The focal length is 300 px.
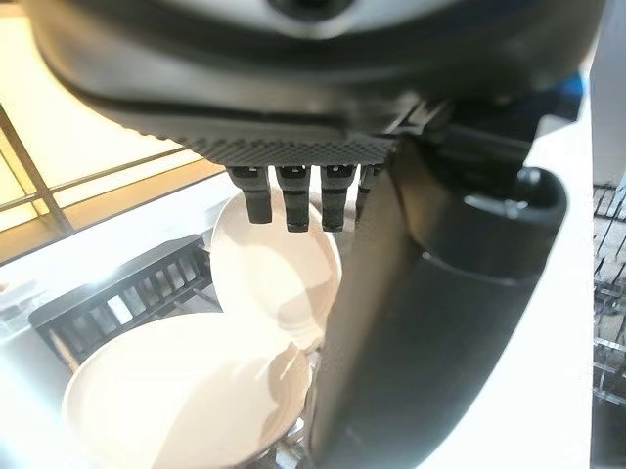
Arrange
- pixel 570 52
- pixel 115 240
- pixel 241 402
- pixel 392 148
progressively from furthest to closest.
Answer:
pixel 115 240 → pixel 241 402 → pixel 392 148 → pixel 570 52

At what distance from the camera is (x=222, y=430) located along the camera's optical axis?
275 mm

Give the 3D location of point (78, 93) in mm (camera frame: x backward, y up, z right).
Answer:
(-50, 27, -42)

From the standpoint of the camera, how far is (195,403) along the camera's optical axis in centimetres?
29.5

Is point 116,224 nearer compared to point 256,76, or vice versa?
point 256,76

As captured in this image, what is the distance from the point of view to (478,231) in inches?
1.81

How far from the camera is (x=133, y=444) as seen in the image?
257 millimetres

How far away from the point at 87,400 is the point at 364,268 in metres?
0.33

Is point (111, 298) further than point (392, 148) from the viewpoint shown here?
Yes

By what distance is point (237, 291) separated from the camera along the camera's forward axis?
0.43 m

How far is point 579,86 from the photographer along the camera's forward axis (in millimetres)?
49

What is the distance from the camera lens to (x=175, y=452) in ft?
0.84

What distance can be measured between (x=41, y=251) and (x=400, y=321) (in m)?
0.54

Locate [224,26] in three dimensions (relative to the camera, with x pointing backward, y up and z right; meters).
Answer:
(-0.039, 0.029, -0.014)

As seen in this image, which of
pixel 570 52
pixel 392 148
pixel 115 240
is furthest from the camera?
pixel 115 240

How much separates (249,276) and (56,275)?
23.1cm

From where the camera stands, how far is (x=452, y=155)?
50 mm

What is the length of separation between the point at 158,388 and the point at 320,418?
0.983ft

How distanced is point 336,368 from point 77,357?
45.0 centimetres

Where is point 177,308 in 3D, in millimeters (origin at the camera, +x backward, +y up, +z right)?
(-432, -85, -217)

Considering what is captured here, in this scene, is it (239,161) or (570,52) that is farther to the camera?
(239,161)

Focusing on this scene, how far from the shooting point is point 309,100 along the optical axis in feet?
0.17

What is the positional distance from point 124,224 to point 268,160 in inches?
19.25
